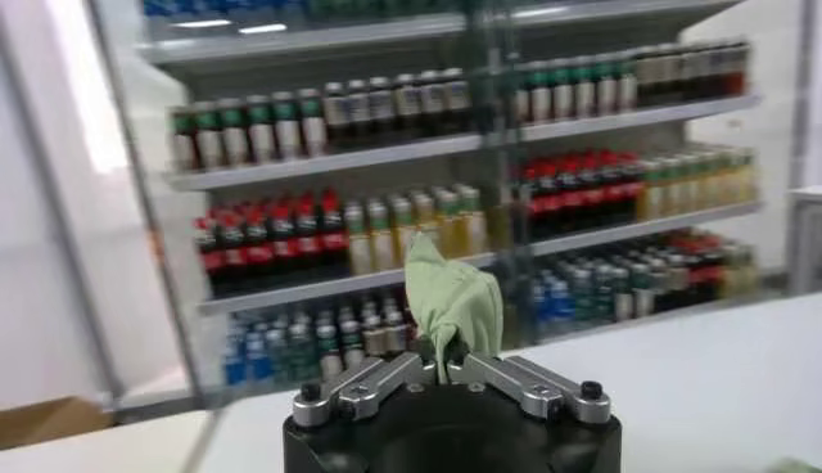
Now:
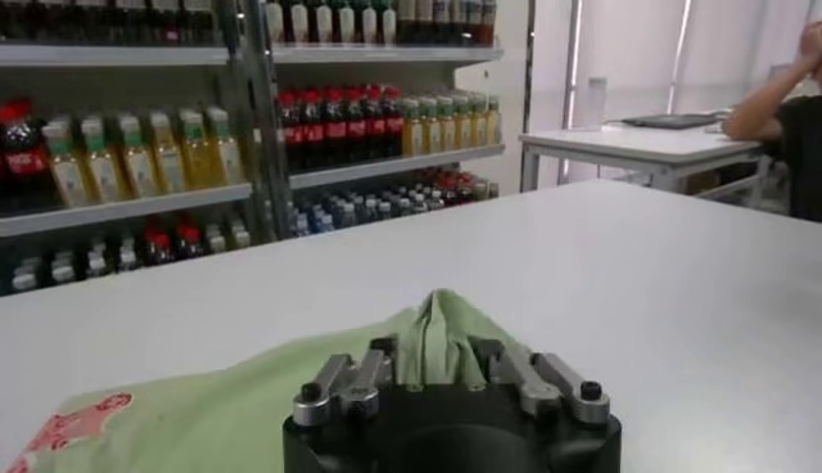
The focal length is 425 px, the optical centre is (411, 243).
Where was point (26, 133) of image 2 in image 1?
[336, 217]
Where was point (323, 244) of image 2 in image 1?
[637, 343]
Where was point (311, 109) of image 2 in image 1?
[548, 181]
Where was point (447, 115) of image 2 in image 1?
[690, 174]
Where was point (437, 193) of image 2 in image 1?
[677, 257]
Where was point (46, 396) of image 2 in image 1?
out of view
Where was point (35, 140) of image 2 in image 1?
[341, 223]
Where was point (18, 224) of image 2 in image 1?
[327, 288]
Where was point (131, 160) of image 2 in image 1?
[402, 235]
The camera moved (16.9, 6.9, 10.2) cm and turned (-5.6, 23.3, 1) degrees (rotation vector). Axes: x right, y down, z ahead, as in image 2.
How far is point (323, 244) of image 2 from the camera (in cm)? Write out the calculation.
Match in image 1: (637, 343)
Lens distortion: small
With the camera's turn undone = (637, 343) rotated by (5.6, -23.3, -1) degrees = (445, 289)
Shift in x = 445 − 323 = 122 px
Pixels from centre = 445 − 411 = 34 px
Depth = (focal length × move right − pixels from centre × move ahead) / shift = (425 × 16.9 − 34 × 10.2) / 122 = (7182.5 − 346.8) / 122 = 6835.7 / 122 = 56.0 cm
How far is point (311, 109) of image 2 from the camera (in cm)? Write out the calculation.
Match in image 1: (548, 181)
Lens distortion: small
With the camera's turn undone = (548, 181) rotated by (5.6, -23.3, -1) degrees = (370, 140)
Shift in x = 370 − 311 = 59 px
Pixels from centre = 370 − 411 = -41 px
Depth = (focal length × move right − pixels from centre × move ahead) / shift = (425 × 16.9 − (-41) × 10.2) / 59 = (7182.5 − (-418.2)) / 59 = 7600.7 / 59 = 128.8 cm
